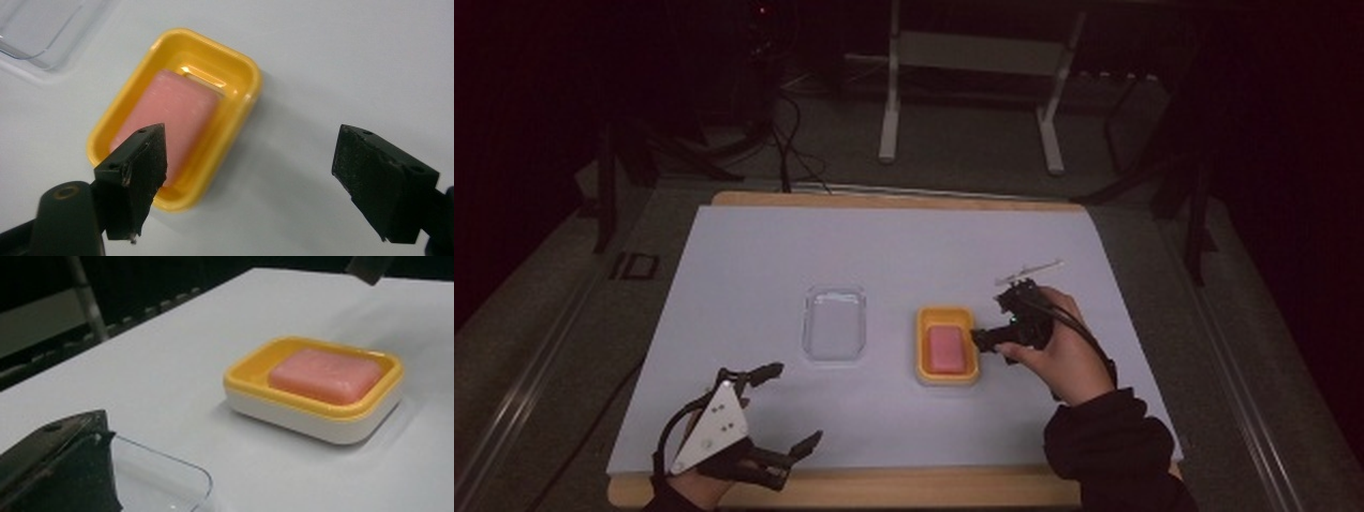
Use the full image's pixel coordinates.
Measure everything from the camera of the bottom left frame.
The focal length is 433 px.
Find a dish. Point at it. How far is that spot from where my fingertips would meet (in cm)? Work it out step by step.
Where the fingertips would meet: at (324, 439), depth ≈ 11.2 cm
Dish: at (311, 419), depth ≈ 30.5 cm
Ahead = object depth - fingertip depth = 30.5 - 11.2 = 19.3 cm
Right of the fingertips ≈ 1.0 cm
Down from the fingertips ≈ -0.3 cm
Straight-line distance = sqrt(ahead^2 + right^2 + down^2) = sqrt(19.3^2 + 1.0^2 + (-0.3)^2) = 19.3 cm
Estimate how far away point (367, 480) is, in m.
0.282
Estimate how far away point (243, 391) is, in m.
0.337
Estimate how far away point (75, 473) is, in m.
0.076
